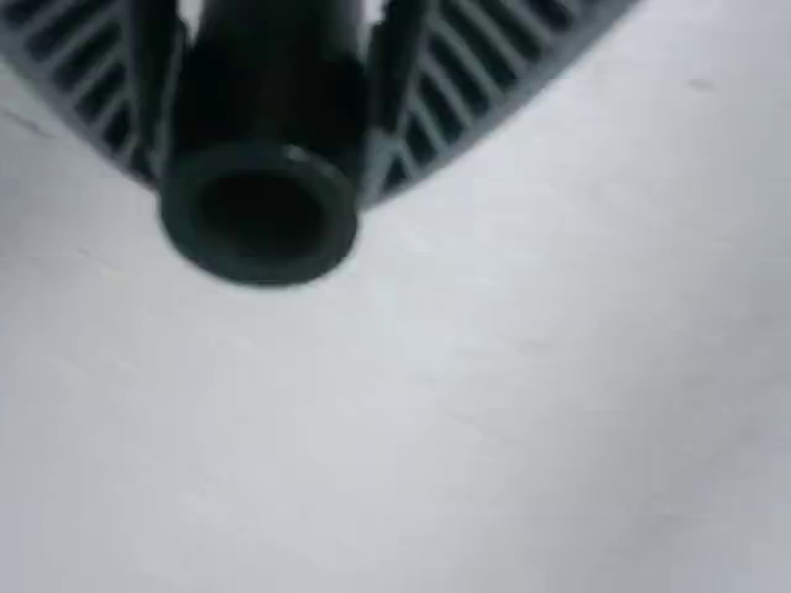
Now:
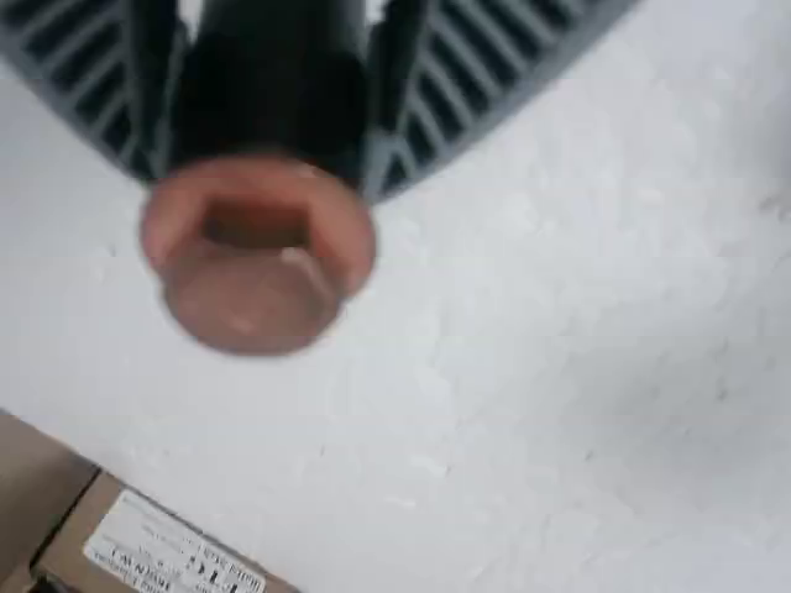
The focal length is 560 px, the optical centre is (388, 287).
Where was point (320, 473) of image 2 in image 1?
[294, 369]
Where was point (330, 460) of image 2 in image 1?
[301, 355]
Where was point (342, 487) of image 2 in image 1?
[318, 375]
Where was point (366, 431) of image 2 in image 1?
[330, 321]
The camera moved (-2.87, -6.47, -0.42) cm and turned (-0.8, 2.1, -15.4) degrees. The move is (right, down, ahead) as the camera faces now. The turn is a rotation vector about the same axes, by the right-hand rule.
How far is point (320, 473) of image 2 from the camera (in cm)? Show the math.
In image 1: (294, 369)
Lens distortion: small
Without the rotation = (294, 369) rotated by (0.8, -2.1, 15.4) degrees = (256, 331)
Shift in y = 331 - 473 = -142 px
Pixels from centre = 331 - 287 = 44 px
Depth = (focal length * move down - pixels from centre * move ahead) / shift = (560 * (-6.47) - 44 * (-0.42)) / (-142) = (-3623.2 - (-18.48)) / (-142) = -3604.72 / (-142) = 25.4 cm
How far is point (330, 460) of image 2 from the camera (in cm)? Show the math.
In image 1: (301, 355)
Lens distortion: small
Without the rotation = (301, 355) rotated by (0.8, -2.1, 15.4) degrees = (266, 319)
Shift in y = 319 - 460 = -141 px
Pixels from centre = 319 - 287 = 32 px
Depth = (focal length * move down - pixels from centre * move ahead) / shift = (560 * (-6.47) - 32 * (-0.42)) / (-141) = (-3623.2 - (-13.44)) / (-141) = -3609.76 / (-141) = 25.6 cm
